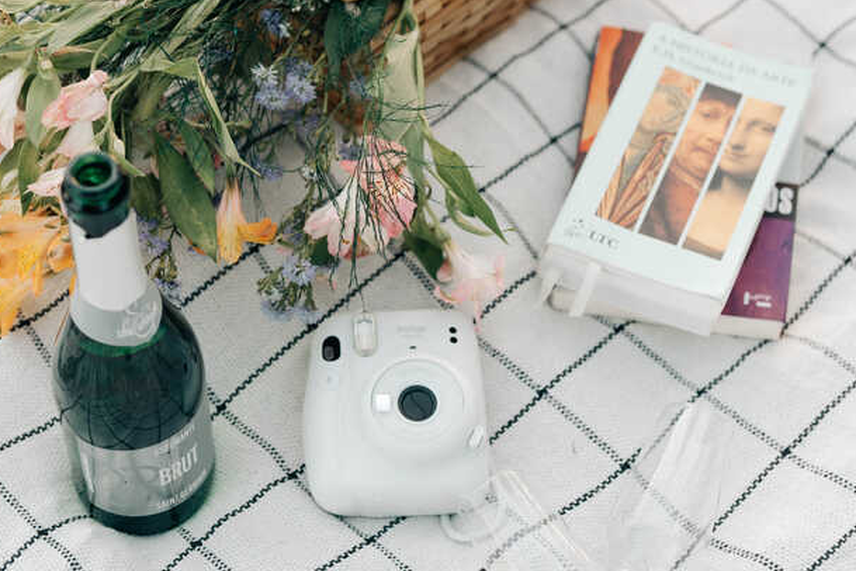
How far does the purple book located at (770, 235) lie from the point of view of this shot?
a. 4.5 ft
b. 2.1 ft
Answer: a
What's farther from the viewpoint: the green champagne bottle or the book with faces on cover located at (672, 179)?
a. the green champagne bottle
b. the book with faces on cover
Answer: b
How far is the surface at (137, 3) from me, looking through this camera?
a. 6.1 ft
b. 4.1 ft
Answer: b
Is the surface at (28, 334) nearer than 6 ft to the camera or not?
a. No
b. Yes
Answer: b
